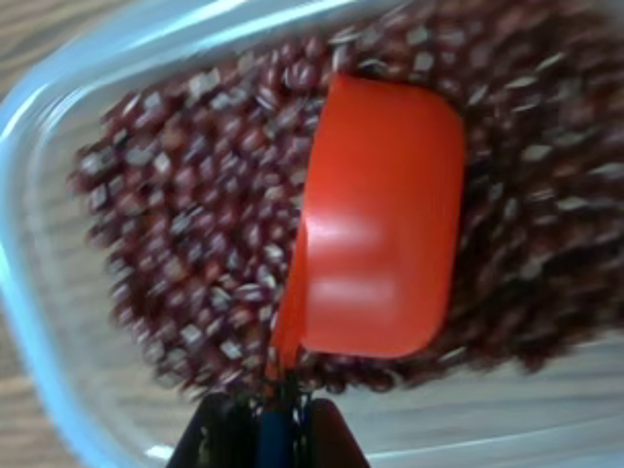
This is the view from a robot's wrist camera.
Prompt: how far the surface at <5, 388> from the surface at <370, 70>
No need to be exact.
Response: Looks like 7 in.

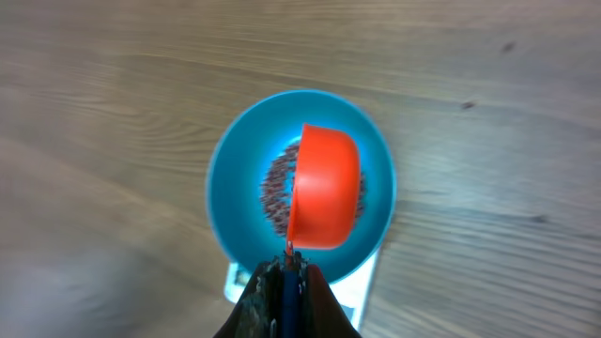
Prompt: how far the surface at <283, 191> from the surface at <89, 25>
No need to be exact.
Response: Looks like 20 in.

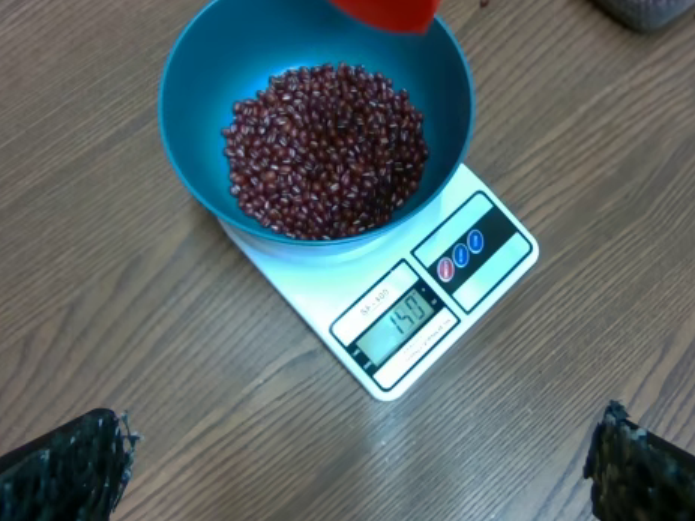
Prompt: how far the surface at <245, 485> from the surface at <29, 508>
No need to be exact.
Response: Looks like 10 in.

